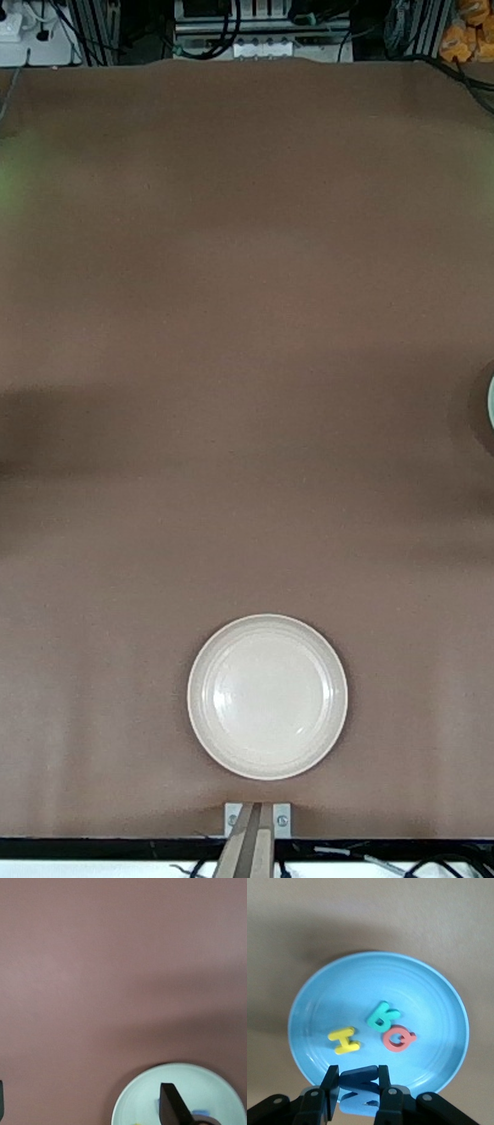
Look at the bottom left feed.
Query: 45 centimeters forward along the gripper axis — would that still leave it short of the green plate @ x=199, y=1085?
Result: no
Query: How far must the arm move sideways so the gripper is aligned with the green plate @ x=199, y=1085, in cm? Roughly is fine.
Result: Approximately 17 centimeters right.
